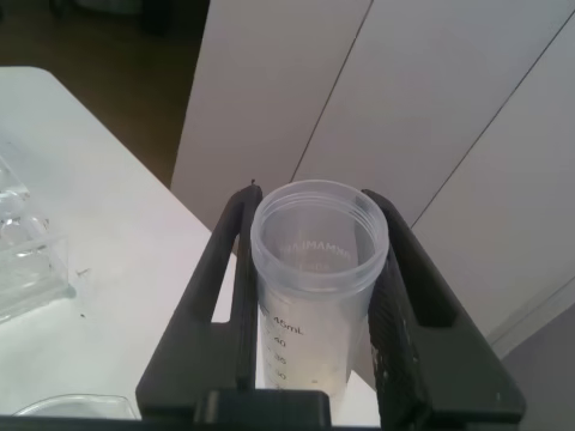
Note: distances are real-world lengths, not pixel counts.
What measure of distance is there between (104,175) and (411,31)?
0.780 metres

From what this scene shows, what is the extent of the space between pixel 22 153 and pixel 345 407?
17.54 inches

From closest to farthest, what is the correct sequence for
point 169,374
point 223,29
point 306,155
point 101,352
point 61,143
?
1. point 169,374
2. point 101,352
3. point 61,143
4. point 223,29
5. point 306,155

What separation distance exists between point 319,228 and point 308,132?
43.26 inches

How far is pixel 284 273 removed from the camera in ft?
0.293

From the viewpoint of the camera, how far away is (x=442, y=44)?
0.886 meters

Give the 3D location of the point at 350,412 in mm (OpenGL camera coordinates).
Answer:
(55, -174, -341)

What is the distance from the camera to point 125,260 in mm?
380

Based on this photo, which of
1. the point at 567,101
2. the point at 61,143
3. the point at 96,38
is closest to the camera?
the point at 61,143

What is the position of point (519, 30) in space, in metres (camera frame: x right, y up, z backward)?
(0.469, 0.375, -0.798)

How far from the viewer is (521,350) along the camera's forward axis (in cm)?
95.3

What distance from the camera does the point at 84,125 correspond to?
1.691 feet

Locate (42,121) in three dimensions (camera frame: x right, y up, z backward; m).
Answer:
(-0.320, 0.123, -0.495)

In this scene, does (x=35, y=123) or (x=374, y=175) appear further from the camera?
(x=374, y=175)

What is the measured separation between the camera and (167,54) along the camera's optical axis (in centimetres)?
262.7

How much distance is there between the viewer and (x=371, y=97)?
102.5 centimetres

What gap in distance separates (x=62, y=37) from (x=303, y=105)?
80.12 inches

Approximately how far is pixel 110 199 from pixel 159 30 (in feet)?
9.681

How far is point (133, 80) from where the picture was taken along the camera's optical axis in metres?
2.227

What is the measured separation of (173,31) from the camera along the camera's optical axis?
303.5 cm

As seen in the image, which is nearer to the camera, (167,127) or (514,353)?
(514,353)

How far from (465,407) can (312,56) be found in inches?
42.93

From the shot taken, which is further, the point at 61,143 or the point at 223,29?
the point at 223,29
